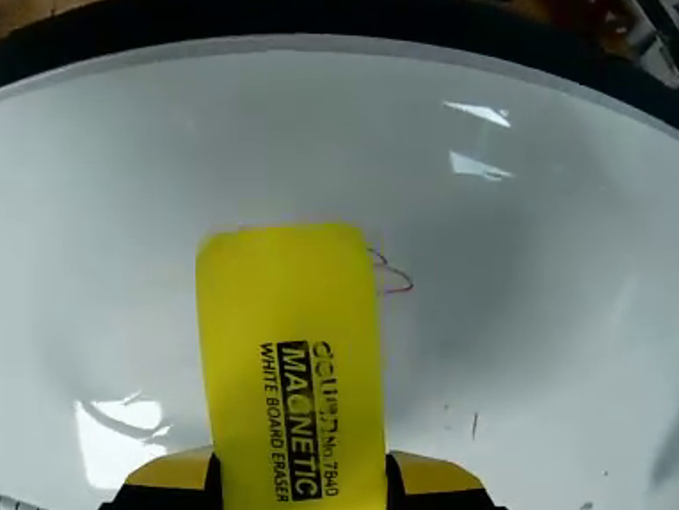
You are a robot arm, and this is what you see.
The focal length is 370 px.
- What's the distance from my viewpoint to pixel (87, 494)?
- About 0.142 metres.
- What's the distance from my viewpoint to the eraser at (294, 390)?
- About 0.091 metres.
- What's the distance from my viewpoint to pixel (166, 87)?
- About 0.196 metres.
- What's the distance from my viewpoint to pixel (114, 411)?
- About 0.157 metres.
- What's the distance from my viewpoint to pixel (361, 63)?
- About 0.217 metres.
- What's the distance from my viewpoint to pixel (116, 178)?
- About 0.181 metres.
